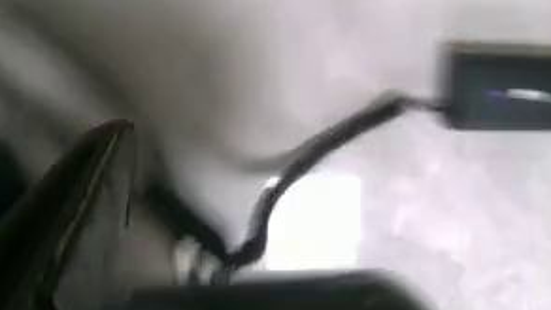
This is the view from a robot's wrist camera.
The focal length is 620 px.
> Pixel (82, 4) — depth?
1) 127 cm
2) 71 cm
2
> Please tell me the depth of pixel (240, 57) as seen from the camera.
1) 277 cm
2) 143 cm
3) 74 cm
3
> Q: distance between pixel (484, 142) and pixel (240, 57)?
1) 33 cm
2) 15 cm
1
